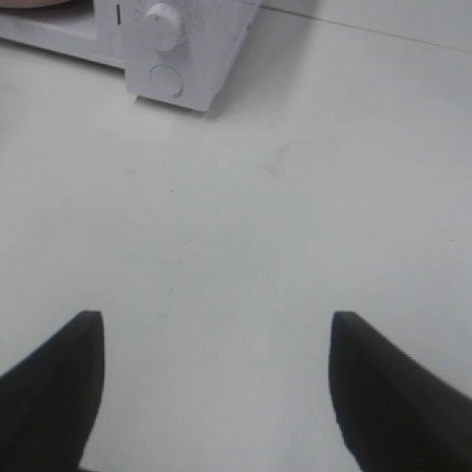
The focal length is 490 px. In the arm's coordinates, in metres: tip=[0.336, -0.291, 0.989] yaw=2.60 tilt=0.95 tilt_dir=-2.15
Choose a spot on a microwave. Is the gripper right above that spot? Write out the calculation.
Microwave: pixel (176, 48)
Going straight down, the gripper lands at: (189, 470)
Offset right in the image ≈ -0.025 m
Offset up in the image ≈ 0.350 m
Image right, in the arm's axes = (cos(yaw), sin(yaw)) = (cos(2.60), sin(2.60)) = (-0.857, 0.516)
Image up, in the arm's axes = (-sin(yaw), cos(yaw)) = (-0.516, -0.857)
Move = offset right × image right + offset up × image up = -0.025 × (-0.857, 0.516) + 0.350 × (-0.516, -0.857) = (-0.159, -0.313) m
New position = tip + move = (0.336, -0.291) + (-0.159, -0.313) = (0.177, -0.604) m
Length of the move = √((-0.159)² + (-0.313)²) = 0.351 m
Lined up (within 0.02 m)? 0.351 ≥ 0.02, so no
